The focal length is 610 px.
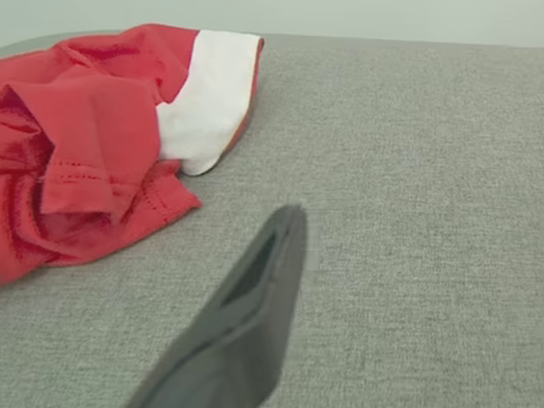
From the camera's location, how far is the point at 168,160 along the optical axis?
0.30 meters

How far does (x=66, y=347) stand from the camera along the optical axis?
0.24 metres

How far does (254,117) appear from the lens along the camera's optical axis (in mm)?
359

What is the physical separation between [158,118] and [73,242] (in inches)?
2.81

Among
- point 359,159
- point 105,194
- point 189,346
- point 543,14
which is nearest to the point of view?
point 189,346

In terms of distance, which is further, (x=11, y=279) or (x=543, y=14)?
(x=543, y=14)

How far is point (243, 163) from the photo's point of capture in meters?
0.32

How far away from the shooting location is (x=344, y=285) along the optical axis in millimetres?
242

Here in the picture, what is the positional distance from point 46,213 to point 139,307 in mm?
47

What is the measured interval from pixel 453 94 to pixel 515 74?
0.211ft

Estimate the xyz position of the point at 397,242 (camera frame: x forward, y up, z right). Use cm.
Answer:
(25.7, -1.6, 5.3)

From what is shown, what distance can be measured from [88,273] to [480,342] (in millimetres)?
157

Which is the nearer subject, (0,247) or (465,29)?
(0,247)

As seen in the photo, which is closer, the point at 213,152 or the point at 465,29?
the point at 213,152

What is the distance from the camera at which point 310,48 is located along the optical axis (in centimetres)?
45.7

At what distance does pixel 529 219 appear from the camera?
256 mm

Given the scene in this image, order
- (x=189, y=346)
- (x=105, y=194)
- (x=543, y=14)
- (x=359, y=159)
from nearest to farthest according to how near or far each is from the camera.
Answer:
(x=189, y=346)
(x=105, y=194)
(x=359, y=159)
(x=543, y=14)

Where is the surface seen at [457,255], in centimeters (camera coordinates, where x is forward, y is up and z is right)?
(24.5, -2.1, 7.6)

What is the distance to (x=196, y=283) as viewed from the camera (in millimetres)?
255

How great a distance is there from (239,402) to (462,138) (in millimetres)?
259

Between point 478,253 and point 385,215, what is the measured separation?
4.6 centimetres

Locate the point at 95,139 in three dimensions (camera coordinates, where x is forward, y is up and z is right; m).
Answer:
(0.263, 0.025, -0.067)

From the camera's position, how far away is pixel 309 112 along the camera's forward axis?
0.36m
